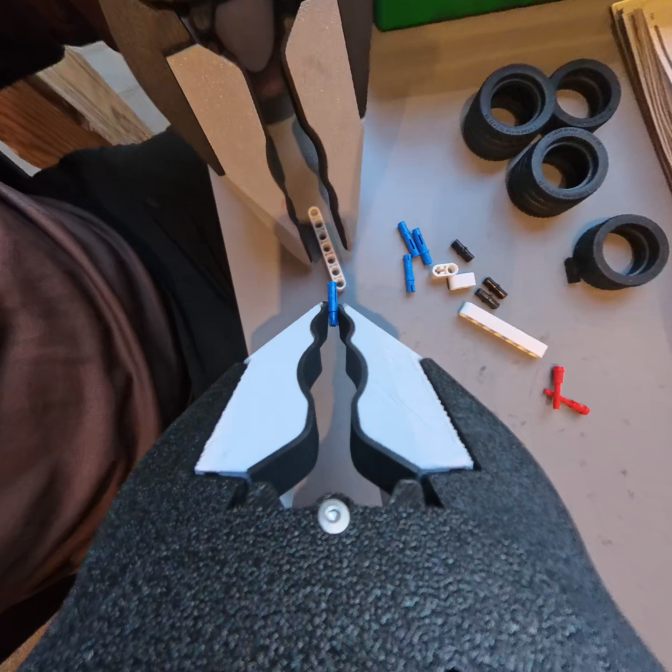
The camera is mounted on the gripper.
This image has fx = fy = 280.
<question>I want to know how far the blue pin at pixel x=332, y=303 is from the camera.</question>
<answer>That's 14.4 cm.</answer>
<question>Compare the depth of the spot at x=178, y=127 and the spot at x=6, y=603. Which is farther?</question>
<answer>the spot at x=6, y=603</answer>
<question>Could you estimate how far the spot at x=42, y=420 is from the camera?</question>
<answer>Approximately 16.8 cm.</answer>
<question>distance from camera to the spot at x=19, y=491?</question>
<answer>15.9 cm or so.</answer>
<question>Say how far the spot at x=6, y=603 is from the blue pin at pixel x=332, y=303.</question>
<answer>Approximately 28.4 cm.</answer>
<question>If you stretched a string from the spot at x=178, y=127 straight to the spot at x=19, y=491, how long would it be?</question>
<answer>21.2 cm</answer>
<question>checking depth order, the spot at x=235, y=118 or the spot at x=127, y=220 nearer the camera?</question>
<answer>Going with the spot at x=235, y=118.</answer>
